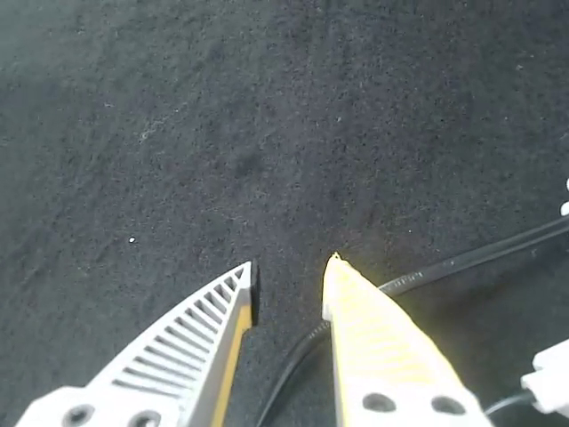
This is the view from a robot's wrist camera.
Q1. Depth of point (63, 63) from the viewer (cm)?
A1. That's 21.6 cm.

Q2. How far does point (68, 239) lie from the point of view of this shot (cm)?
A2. 18.5 cm, roughly.

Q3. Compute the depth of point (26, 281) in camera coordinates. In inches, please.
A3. The depth is 7.3 in.

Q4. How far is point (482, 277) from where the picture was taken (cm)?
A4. About 14.0 cm from the camera.

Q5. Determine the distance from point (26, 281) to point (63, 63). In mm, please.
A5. They're about 115 mm apart.

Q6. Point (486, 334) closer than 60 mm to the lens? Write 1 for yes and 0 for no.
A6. 0

